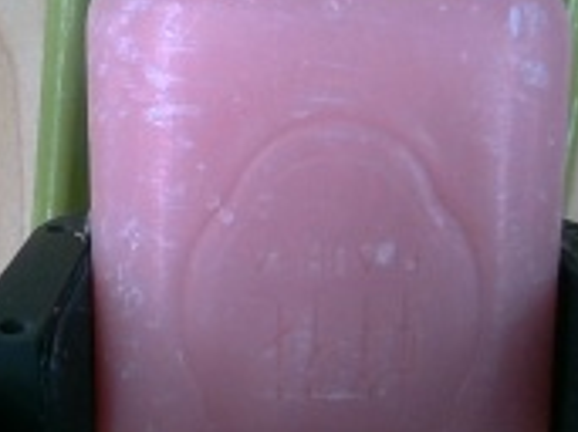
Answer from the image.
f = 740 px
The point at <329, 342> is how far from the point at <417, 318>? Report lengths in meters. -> Approx. 0.009 m
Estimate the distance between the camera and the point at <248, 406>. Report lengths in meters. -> Approx. 0.074 m
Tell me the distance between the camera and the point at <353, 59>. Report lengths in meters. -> Approx. 0.071 m
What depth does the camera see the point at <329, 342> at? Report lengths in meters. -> Approx. 0.073 m
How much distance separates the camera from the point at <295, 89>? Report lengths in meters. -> Approx. 0.071 m
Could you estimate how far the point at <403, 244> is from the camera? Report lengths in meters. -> Approx. 0.073 m
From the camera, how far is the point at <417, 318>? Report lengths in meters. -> Approx. 0.074 m
